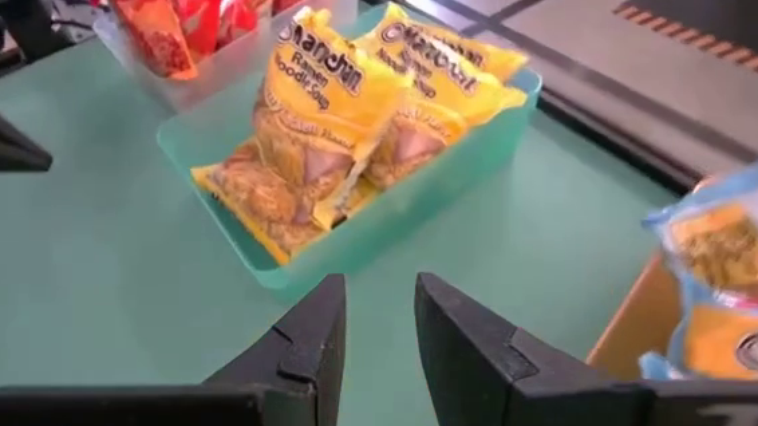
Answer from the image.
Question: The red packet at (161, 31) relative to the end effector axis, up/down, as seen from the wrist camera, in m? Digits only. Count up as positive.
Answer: 0.082

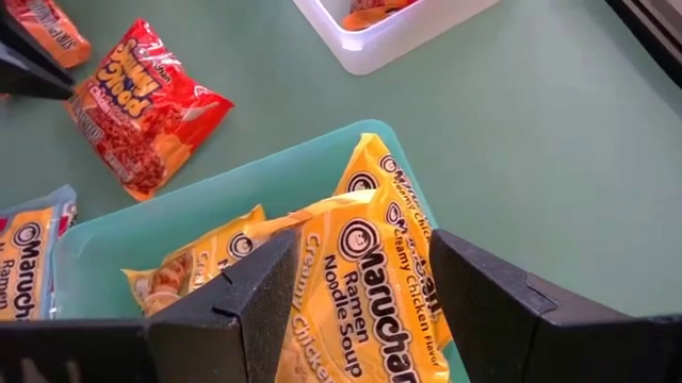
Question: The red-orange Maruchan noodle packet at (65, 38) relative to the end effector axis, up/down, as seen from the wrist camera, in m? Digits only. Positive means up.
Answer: 0.080

